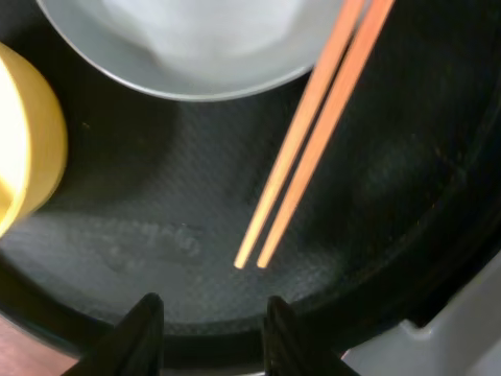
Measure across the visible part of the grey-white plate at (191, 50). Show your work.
True size ≈ 11.2 cm
Edges: (77, 50), (319, 50)
Apparent size = 319 - 77 = 242 px
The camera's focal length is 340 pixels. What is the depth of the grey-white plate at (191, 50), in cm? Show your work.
Distance from the camera = focal length · true size / apparent size = 340 · 11.2 / 242 = 15.7 cm
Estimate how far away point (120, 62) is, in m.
0.166
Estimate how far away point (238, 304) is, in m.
0.186
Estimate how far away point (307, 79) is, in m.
0.161
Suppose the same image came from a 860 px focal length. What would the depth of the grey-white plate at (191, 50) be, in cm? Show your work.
Distance from the camera = focal length · true size / apparent size = 860 · 11.2 / 242 = 39.8 cm
